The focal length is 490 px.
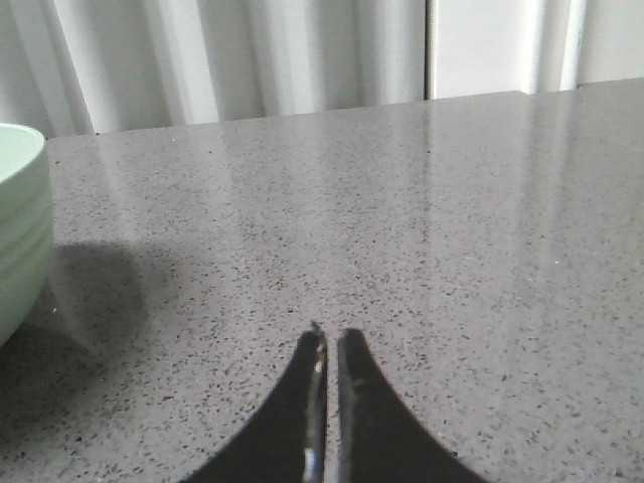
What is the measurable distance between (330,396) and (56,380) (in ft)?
0.623

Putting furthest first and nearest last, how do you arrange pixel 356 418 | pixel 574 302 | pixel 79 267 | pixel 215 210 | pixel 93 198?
pixel 93 198 > pixel 215 210 > pixel 79 267 > pixel 574 302 > pixel 356 418

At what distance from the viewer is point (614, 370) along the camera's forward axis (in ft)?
0.676

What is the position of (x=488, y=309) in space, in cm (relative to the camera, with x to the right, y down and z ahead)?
(8.2, 4.0, 25.0)

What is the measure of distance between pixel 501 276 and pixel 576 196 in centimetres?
12.6

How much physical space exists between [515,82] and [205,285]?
1.690 feet

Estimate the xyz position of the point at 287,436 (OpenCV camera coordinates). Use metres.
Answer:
(-0.006, 0.030, 0.073)

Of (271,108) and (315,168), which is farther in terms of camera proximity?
(271,108)

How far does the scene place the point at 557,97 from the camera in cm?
60.6

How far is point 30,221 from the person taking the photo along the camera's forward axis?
20.9 cm

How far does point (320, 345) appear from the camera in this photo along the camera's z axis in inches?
4.09

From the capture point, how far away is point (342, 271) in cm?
29.4

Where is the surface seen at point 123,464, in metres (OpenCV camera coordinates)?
(-0.076, 0.087, 0.186)

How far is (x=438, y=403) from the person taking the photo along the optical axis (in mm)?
199

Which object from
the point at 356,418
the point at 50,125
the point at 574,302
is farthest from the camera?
the point at 50,125

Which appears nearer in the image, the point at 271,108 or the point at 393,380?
the point at 393,380

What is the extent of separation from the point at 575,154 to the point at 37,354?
16.62 inches

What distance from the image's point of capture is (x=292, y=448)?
0.229ft

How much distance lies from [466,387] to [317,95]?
1.638 ft

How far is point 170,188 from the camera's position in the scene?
1.445 feet

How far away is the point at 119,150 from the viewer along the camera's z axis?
56.1cm

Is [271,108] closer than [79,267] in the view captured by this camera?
No

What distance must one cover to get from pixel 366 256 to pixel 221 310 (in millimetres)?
95
